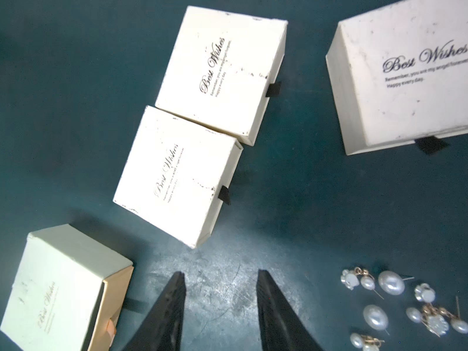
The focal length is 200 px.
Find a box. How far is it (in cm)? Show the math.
Position in the image: (229, 48)
Edges: (172, 51), (270, 83)
Size in pixels = sqrt((270 - 172)^2 + (83 - 51)^2) = 103 px
Physical size ≈ 7.9 cm
Distance from the camera = focal length * physical size / size in pixels = 200 * 7.9 / 103 = 15.3 cm
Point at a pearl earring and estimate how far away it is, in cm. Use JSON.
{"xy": [348, 278], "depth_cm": 14.4}
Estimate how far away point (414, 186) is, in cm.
14.2
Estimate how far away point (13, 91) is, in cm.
25.4
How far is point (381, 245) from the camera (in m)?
0.14
